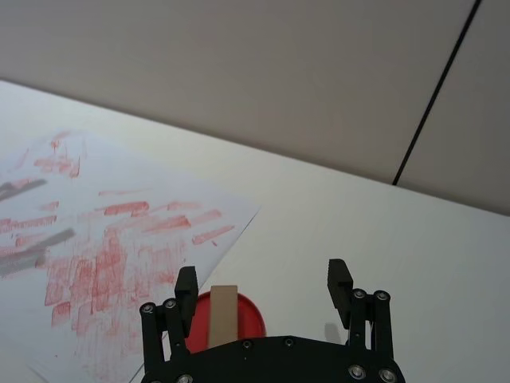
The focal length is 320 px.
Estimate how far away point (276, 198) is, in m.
0.338
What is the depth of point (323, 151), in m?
0.369
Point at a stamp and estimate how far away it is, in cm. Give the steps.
Location: (224, 313)
Edge pixels: (209, 316), (237, 316)
Size in pixels = 237 − 209 = 28 px
Real size ≈ 1.9 cm
Distance from the camera = focal length × real size / size in pixels = 320 × 1.9 / 28 = 21.7 cm
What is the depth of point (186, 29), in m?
0.344
